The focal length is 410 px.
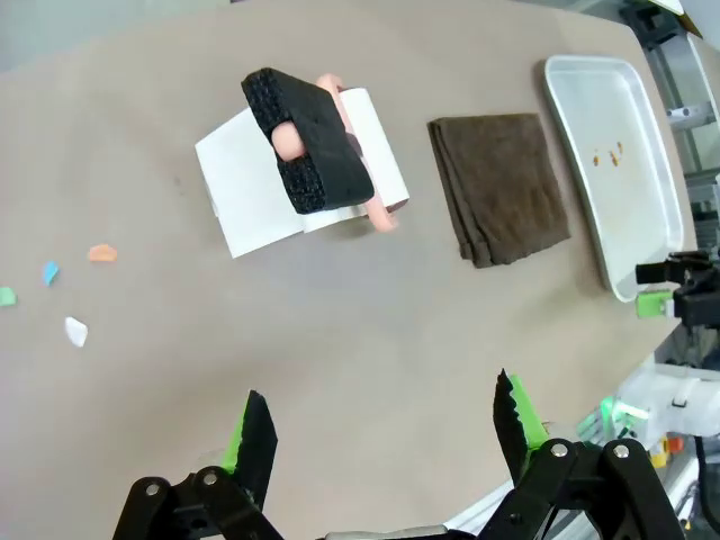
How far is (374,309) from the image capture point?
37.8 centimetres

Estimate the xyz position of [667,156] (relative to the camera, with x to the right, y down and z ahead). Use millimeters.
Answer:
(611, -273, 639)

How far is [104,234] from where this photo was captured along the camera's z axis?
0.281m

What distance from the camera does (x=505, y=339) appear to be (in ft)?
1.457

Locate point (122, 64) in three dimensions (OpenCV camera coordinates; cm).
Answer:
(-22.1, -20.3, 27.7)

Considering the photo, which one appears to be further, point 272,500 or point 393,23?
point 393,23

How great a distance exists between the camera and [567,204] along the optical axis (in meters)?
0.490

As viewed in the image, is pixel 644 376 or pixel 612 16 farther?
pixel 612 16

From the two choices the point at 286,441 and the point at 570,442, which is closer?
the point at 570,442

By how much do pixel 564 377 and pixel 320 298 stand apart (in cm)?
34.9

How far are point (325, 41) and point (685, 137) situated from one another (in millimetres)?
3425

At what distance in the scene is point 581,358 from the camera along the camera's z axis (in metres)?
0.505

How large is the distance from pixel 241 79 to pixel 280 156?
192mm

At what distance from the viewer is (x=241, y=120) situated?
0.277 metres

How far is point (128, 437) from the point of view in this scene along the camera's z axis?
28.8 centimetres

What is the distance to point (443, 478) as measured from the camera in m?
0.414

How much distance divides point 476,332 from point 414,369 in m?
0.084

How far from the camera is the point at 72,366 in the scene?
0.885 feet

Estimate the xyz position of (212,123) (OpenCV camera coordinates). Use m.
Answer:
(-0.135, -0.145, 0.315)

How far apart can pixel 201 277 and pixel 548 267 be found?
39.4 centimetres

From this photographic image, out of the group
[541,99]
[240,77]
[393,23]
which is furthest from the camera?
[541,99]

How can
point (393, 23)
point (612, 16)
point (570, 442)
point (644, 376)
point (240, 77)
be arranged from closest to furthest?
point (570, 442), point (240, 77), point (393, 23), point (644, 376), point (612, 16)

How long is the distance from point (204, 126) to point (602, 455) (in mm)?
354
